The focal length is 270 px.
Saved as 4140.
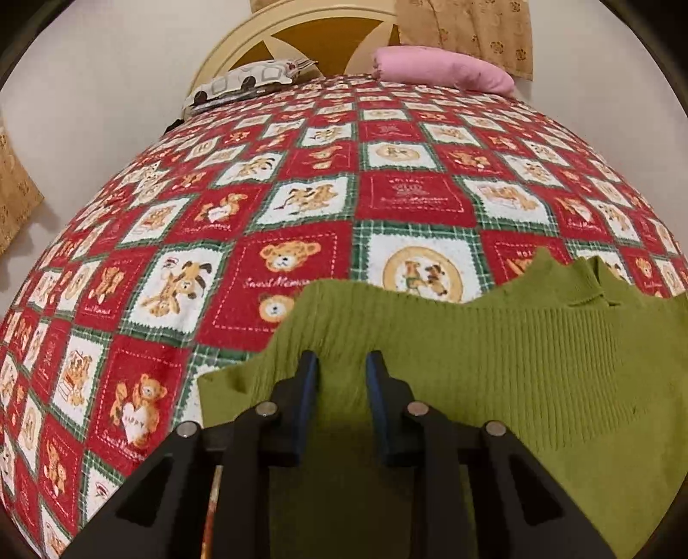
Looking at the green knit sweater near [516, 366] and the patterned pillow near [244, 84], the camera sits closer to the green knit sweater.
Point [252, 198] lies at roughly 24 cm from the camera.
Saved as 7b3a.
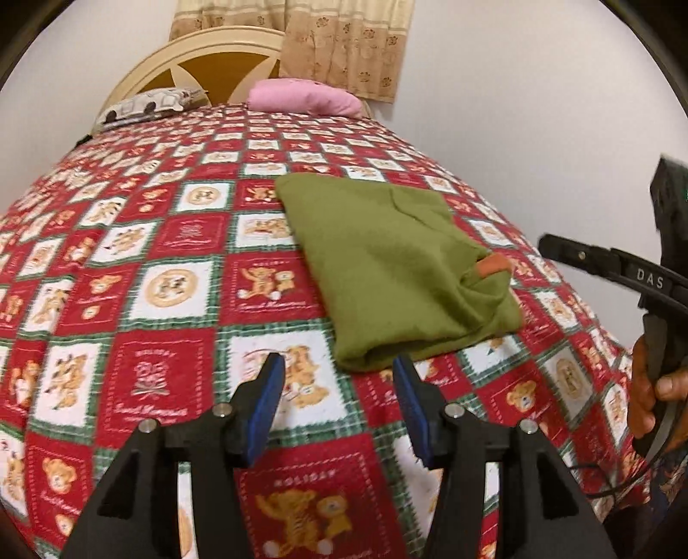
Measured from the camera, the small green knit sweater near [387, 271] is 19 cm away.
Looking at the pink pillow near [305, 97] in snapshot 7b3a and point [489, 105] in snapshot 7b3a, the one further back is point [489, 105] in snapshot 7b3a.
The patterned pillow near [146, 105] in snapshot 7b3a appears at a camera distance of 79 cm.
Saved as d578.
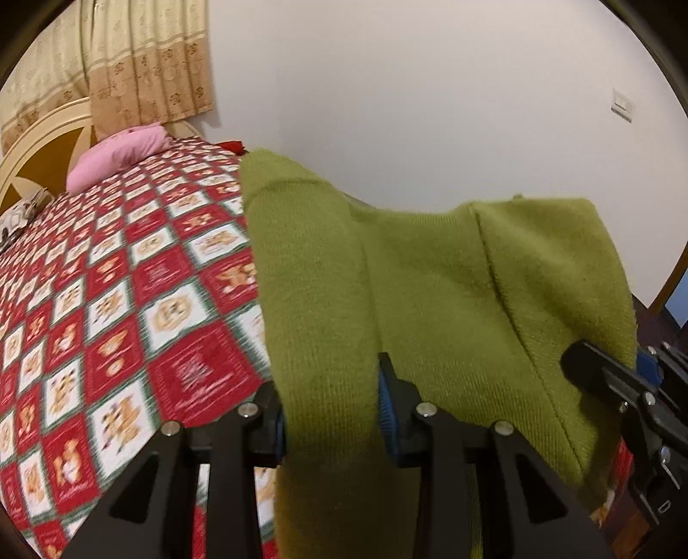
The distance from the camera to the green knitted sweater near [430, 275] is 15 cm.
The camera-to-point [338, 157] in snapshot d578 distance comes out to 144 cm.
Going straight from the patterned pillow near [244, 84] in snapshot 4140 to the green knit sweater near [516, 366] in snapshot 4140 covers 122 cm.
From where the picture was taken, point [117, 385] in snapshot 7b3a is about 13 cm away.
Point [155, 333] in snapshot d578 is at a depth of 23 cm.
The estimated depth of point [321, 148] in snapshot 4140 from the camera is 30 cm.
